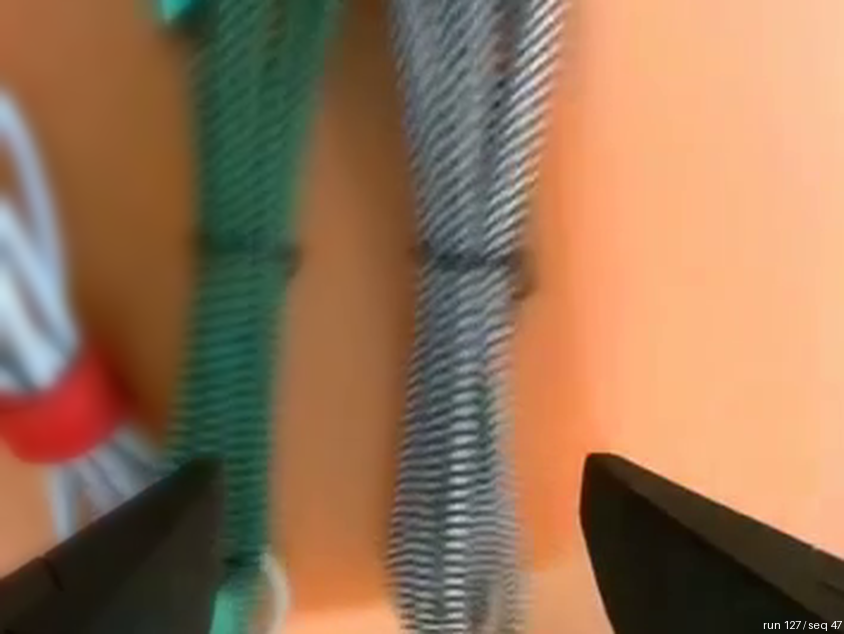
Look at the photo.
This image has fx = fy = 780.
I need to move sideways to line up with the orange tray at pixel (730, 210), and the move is 0.057 metres right.
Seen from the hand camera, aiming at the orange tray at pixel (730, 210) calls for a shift up.
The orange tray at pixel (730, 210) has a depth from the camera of 0.132 metres.
